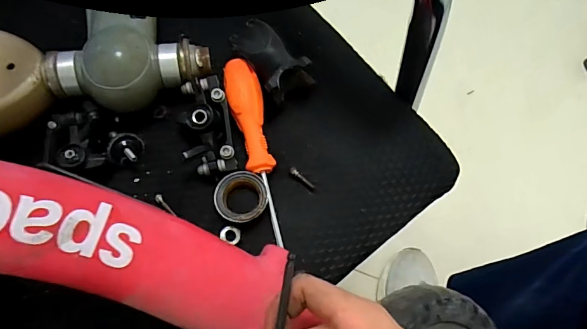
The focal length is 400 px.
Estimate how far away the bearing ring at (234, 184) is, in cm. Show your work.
Edges: (213, 196), (267, 196)
Real size ≈ 4.5 cm
Size in the image = 267 - 213 = 54 px
Distance from the camera = focal length × real size / size in the image = 400 × 4.5 / 54 = 33.3 cm
